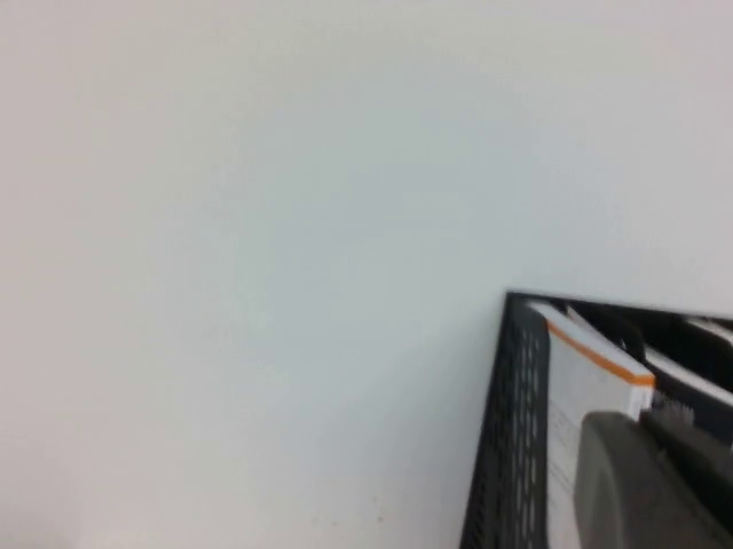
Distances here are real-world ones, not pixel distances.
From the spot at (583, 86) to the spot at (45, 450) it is 52.8 centimetres.
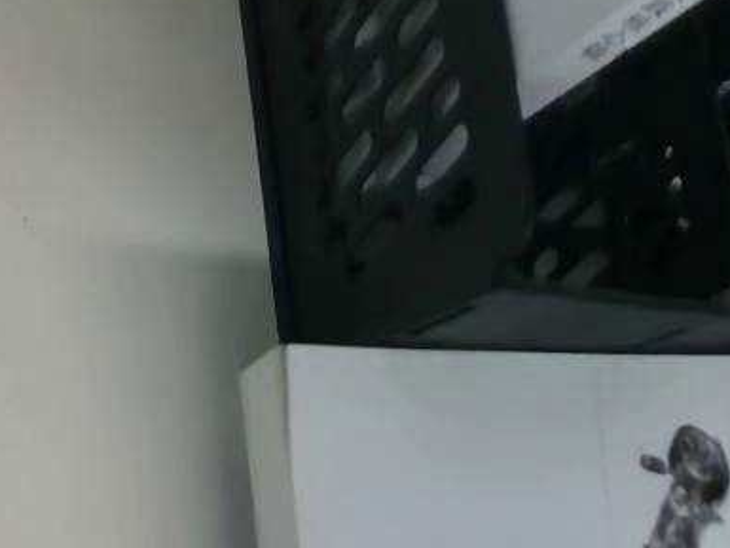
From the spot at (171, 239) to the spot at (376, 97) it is 8.2 centimetres.
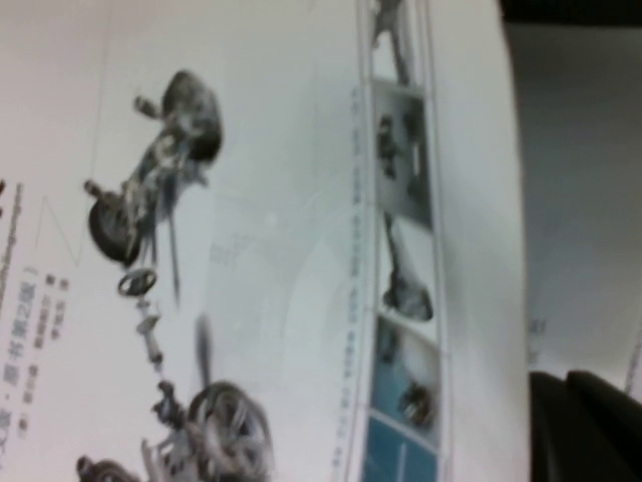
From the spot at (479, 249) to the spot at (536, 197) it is 3.2 centimetres.
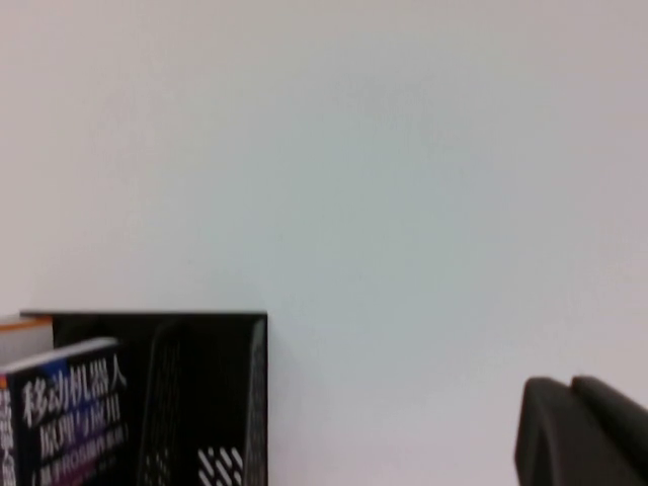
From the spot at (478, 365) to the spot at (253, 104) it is 33.8 centimetres.
